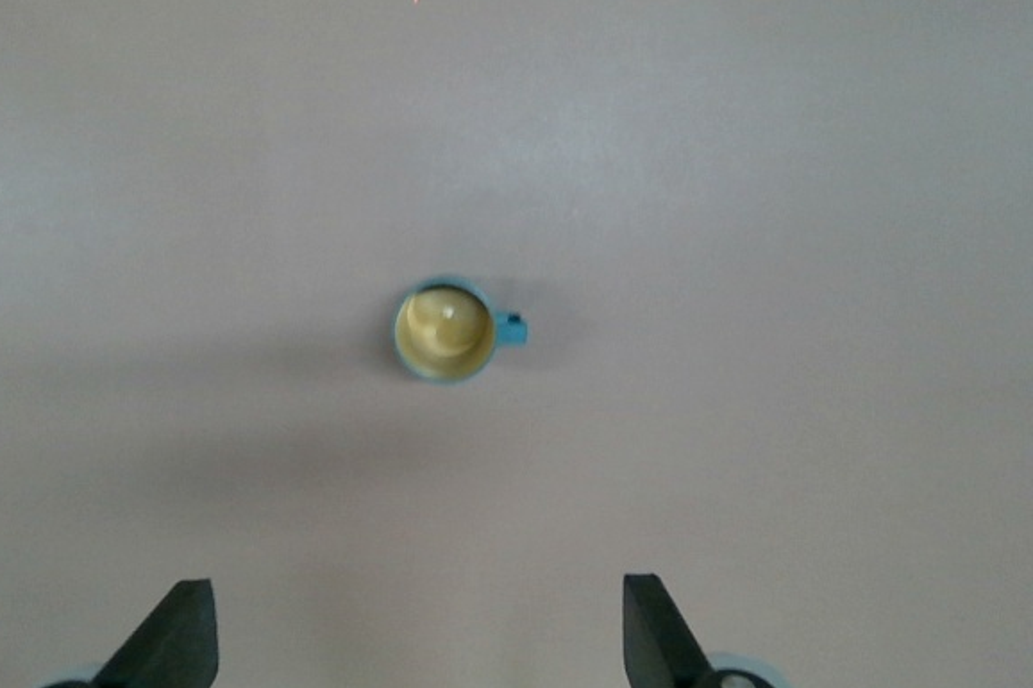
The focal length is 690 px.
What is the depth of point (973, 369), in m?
0.632
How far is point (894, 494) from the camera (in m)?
0.652
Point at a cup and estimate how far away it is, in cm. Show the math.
Location: (451, 329)
Edges: (426, 281), (479, 368)
Apparent span = √((479 − 426)² + (368 − 281)²) = 102 px
True span ≈ 9.1 cm
Depth = focal length × true span / apparent span = 690 × 9.1 / 102 = 61.6 cm
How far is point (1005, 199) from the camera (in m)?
0.608
